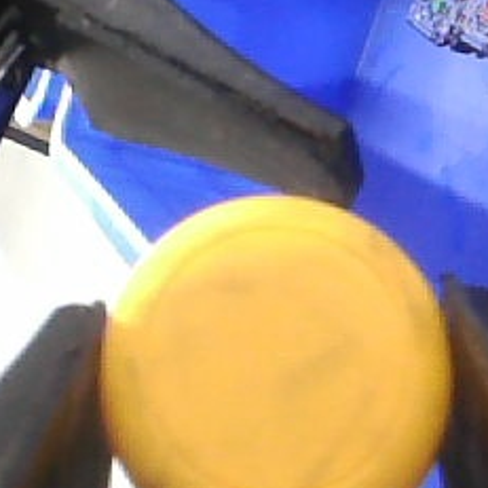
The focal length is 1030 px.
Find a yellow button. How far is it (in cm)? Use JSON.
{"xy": [277, 351], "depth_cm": 10.2}
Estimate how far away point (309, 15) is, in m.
0.543
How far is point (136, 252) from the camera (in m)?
0.402
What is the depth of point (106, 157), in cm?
51.2
